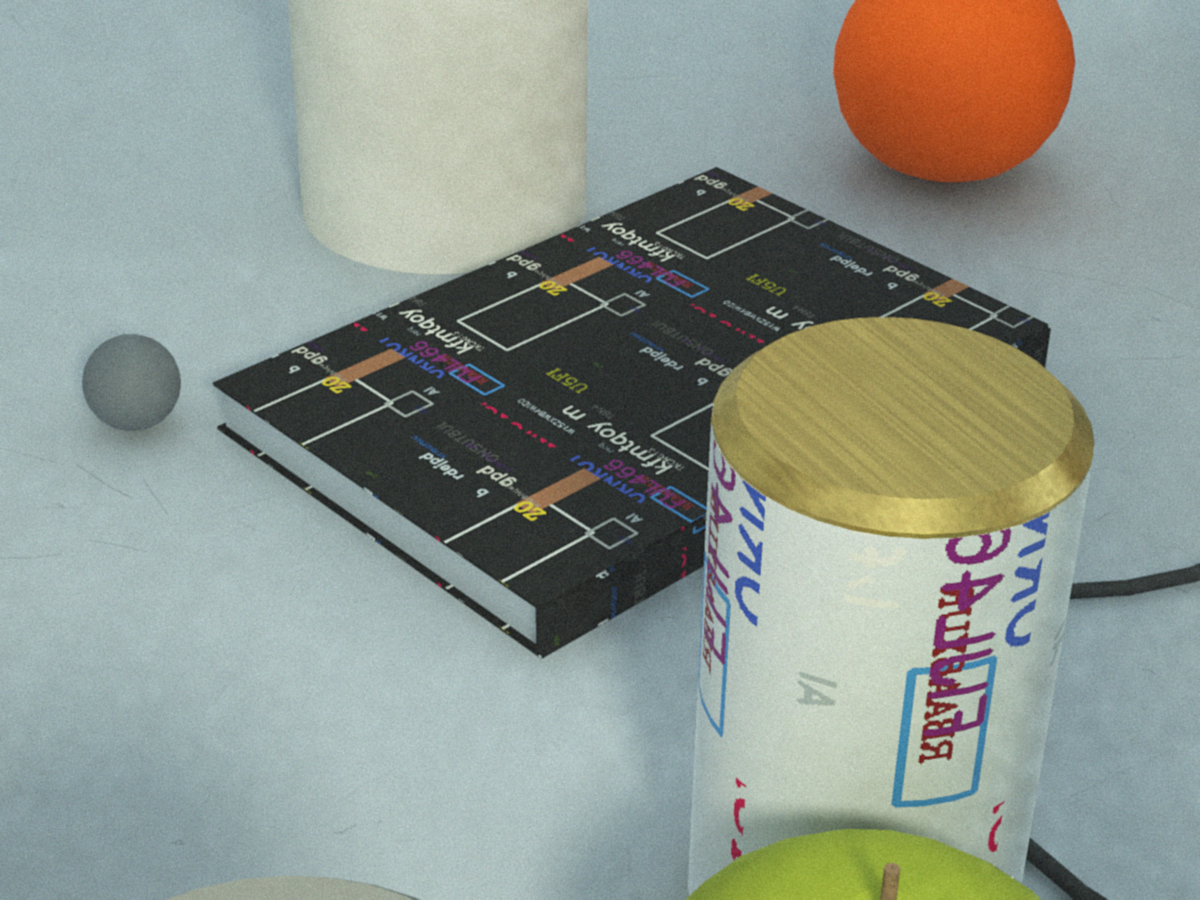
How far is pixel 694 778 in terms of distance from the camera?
0.428 meters

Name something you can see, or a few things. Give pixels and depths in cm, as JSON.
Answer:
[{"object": "ball", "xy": [131, 382], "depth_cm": 57.4}]

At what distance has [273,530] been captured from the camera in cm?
55.5

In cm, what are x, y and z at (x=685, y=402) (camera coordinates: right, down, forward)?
(2.2, -1.2, 57.9)

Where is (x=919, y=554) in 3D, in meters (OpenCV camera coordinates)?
(0.052, 0.017, 0.359)

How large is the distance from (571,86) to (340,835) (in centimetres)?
27.3

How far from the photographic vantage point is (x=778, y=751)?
1.284 feet

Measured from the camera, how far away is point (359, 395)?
1.901 ft

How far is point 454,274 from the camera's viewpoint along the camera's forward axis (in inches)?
26.13

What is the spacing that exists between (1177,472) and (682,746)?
0.568 feet

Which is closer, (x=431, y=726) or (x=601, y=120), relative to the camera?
(x=431, y=726)

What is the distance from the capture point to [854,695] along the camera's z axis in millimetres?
377

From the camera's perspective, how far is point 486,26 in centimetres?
62.3

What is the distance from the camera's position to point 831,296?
2.054 feet

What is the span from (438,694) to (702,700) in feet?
0.353

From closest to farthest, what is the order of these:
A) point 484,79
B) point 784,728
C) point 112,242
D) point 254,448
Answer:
point 784,728 < point 254,448 < point 484,79 < point 112,242

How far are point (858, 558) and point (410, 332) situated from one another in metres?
0.268

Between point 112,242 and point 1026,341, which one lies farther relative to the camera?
point 112,242
